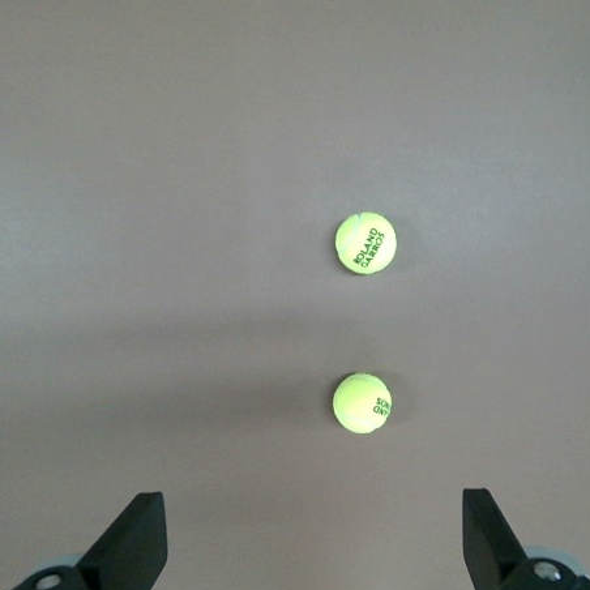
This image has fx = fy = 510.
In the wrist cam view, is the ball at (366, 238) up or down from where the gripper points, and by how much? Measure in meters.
up 0.098 m
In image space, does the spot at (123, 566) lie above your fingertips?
no
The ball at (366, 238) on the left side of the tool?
no
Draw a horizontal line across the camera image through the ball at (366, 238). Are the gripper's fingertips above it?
no
